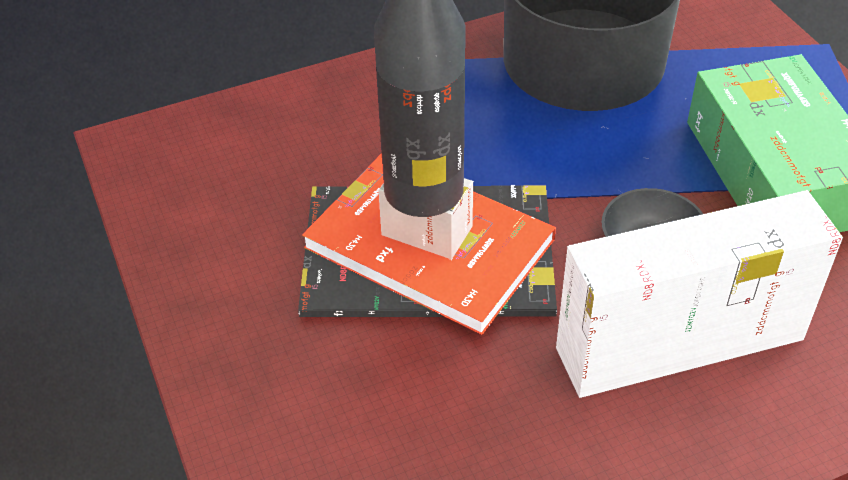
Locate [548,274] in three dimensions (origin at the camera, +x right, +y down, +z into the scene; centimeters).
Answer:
(12.2, 3.4, 108.4)

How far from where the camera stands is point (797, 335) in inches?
40.51

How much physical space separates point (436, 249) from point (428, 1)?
0.928 feet

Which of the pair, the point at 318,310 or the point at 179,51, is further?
the point at 179,51

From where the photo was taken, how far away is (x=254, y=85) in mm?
1310

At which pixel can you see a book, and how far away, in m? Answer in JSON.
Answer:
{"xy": [428, 274], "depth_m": 1.062}

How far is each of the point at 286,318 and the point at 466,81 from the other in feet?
1.308

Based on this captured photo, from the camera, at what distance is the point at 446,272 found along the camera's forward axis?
41.86 inches

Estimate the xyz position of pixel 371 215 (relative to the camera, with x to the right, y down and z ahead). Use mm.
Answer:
(-53, -25, 1117)

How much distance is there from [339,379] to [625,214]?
13.65 inches

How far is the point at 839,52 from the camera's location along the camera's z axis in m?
2.329

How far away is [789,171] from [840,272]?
0.114 metres

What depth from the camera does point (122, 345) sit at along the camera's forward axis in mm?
1835

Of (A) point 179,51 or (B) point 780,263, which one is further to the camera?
(A) point 179,51

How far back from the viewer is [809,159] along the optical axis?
1.096 meters

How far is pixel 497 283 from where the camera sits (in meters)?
1.053

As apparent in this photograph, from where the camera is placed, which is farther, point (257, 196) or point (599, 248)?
point (257, 196)

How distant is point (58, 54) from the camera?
2.374 metres
